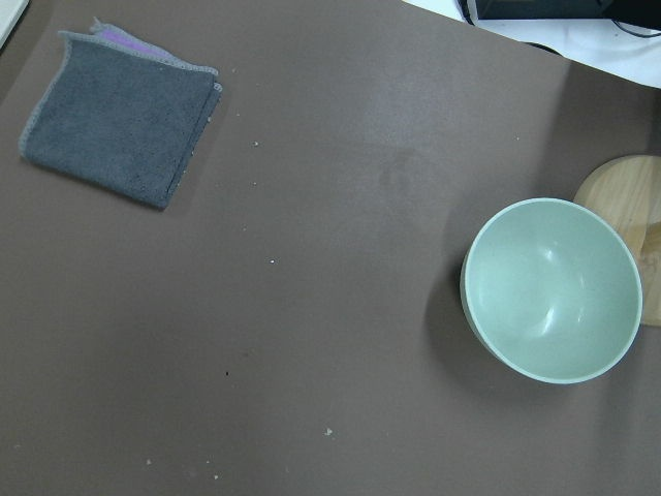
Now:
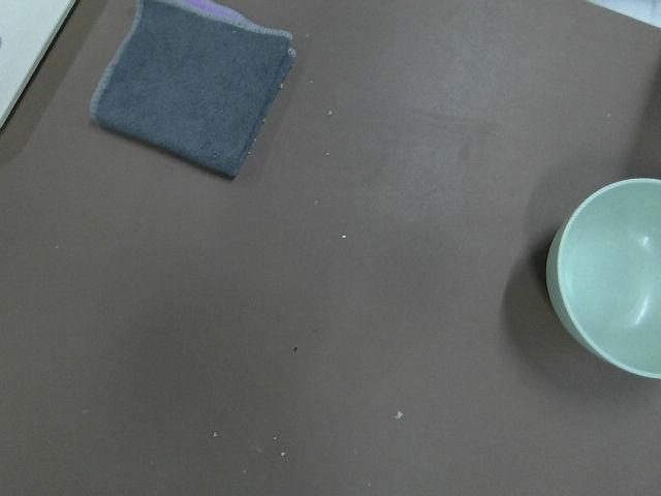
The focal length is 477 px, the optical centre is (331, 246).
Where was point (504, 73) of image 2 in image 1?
[420, 103]
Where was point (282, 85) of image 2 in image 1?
[210, 118]
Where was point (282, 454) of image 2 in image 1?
[215, 477]
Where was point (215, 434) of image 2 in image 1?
[149, 461]
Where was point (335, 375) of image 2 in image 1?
[266, 396]
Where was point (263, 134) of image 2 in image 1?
[192, 166]
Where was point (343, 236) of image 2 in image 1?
[271, 261]
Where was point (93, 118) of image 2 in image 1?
[22, 155]
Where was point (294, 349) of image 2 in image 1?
[226, 373]
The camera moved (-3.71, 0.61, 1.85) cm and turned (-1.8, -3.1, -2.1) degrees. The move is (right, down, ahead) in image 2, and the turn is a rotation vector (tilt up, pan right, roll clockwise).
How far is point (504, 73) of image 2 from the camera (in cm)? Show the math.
Same point in image 1: (420, 103)
Lens distortion: small
With the camera's turn undone = (420, 103) rotated by (1.8, 3.1, 2.1) degrees = (454, 89)
Shift in x = 454 - 504 = -50 px
Pixels from centre = 454 - 331 = 123 px
Depth = (focal length * move right - pixels from centre * move ahead) / shift = (477 * (-3.71) - 123 * 1.85) / (-50) = (-1769.67 - 227.55) / (-50) = -1997.22 / (-50) = 39.9 cm
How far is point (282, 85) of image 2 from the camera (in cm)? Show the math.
Same point in image 1: (210, 118)
Lens distortion: small
With the camera's turn undone = (210, 118) rotated by (1.8, 3.1, 2.1) degrees = (241, 100)
Shift in x = 241 - 282 = -41 px
Pixels from centre = 241 - 331 = -90 px
Depth = (focal length * move right - pixels from centre * move ahead) / shift = (477 * (-3.71) - (-90) * 1.85) / (-41) = (-1769.67 - (-166.5)) / (-41) = -1603.17 / (-41) = 39.1 cm
